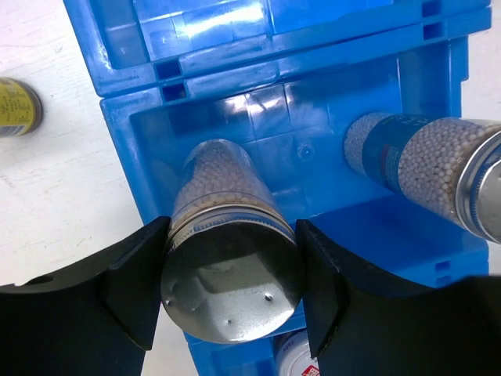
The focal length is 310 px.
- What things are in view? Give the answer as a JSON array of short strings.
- ["blue plastic box", "jar of small pale beads held by the gripper", "jar of small pale beads with a blue label", "container with a yellow label", "partly hidden white container", "black gripper fingers", "white surface"]
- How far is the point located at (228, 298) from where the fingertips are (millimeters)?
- 45 millimeters
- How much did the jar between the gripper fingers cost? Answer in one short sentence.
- I can't tell what the jar cost from this photo.
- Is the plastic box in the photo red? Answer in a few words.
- No, it's blue.
